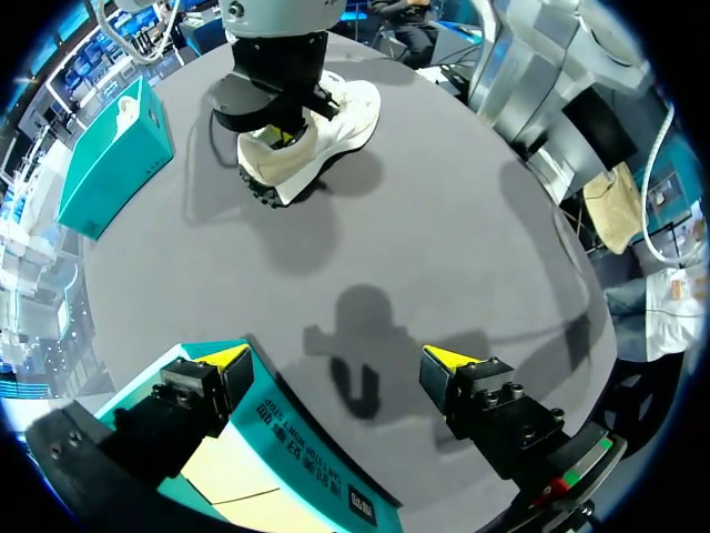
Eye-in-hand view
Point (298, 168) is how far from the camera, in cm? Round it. 29 centimetres.
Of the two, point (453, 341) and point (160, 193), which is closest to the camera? Point (453, 341).
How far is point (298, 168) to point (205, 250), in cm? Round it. 19 centimetres.
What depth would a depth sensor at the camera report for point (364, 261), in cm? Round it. 31 centimetres.
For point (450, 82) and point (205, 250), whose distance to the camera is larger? Point (450, 82).
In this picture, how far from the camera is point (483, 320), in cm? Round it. 29 centimetres.
